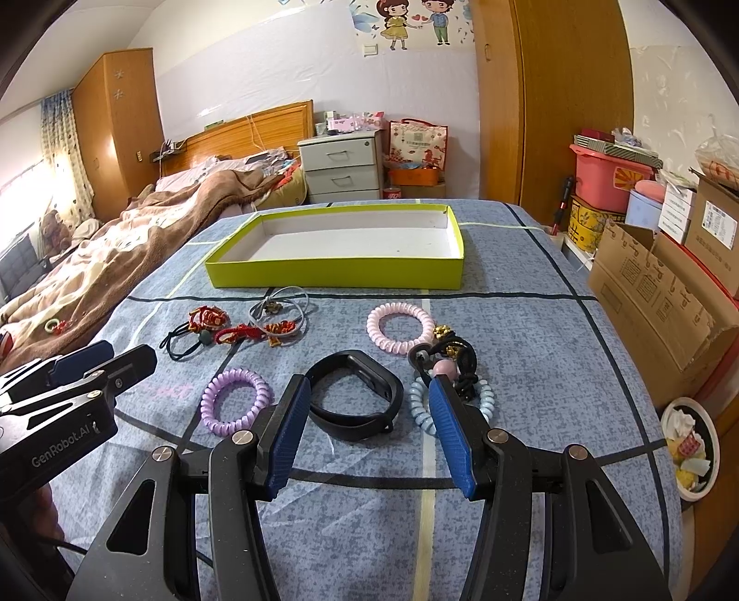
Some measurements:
Determine whether the spot at (537, 193) is positioned at a distance of less than 5 ft from the camera. Reply YES or NO. Answer: YES
How far off is the spot at (440, 183) from the spot at (404, 267), in feet? Roughly is fine. Answer: 5 ft
Which is farther from the spot the photo was taken from, the spot at (527, 261) or the spot at (270, 92)? Answer: the spot at (270, 92)
what is distance between the spot at (537, 193) and the spot at (270, 92)
I need it in feet. Roughly is fine. Answer: 6 ft
What depth would a depth sensor at the camera report for the spot at (471, 160), in feet? Roughly is fine. Answer: 5 ft
